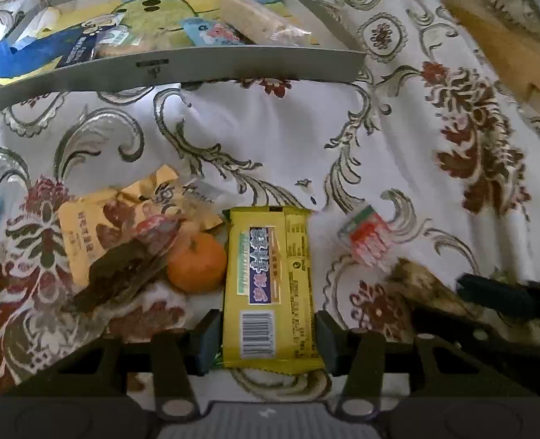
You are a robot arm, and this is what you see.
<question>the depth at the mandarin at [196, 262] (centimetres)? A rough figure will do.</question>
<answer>16 centimetres.</answer>
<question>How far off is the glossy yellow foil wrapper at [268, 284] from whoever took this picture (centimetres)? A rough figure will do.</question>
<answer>16 centimetres.</answer>
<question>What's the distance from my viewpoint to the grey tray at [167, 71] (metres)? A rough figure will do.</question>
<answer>0.20 metres.</answer>
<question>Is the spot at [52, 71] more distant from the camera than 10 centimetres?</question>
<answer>Yes.</answer>
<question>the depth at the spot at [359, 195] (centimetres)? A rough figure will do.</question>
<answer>23 centimetres.</answer>
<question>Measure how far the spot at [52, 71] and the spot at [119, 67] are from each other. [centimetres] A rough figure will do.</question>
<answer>5 centimetres.</answer>
